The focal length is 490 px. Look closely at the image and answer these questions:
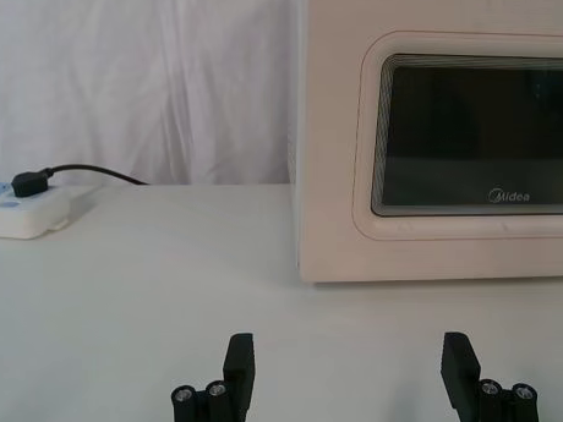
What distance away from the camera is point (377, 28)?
31.0 centimetres

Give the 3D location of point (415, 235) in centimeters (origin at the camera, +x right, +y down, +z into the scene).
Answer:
(10.6, 1.9, 37.9)

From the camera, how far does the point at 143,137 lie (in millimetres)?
669

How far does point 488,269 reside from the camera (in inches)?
15.61

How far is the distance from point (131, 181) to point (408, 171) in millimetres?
425

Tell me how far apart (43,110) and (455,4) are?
551mm

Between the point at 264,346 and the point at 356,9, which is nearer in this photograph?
the point at 356,9

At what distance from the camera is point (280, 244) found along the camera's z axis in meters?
0.48

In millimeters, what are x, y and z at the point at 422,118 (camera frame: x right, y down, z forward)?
(103, -68, 343)

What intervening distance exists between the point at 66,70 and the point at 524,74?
54.8 centimetres

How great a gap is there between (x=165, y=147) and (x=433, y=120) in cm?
42.6

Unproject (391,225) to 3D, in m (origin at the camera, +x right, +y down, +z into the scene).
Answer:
(0.086, 0.011, 0.376)

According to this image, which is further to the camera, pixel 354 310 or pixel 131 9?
pixel 131 9

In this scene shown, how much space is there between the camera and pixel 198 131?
2.188 ft

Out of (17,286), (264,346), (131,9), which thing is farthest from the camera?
(131,9)

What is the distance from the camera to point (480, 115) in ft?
1.13

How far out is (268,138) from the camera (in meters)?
0.67

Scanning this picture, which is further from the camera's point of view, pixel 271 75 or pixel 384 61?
pixel 271 75

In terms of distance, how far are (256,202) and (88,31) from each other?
306 millimetres

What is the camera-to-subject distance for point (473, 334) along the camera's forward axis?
13.84 inches

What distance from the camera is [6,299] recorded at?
16.02 inches

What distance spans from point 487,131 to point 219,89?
1.285 feet

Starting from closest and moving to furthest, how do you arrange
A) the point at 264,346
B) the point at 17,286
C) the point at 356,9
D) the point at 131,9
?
the point at 356,9
the point at 264,346
the point at 17,286
the point at 131,9
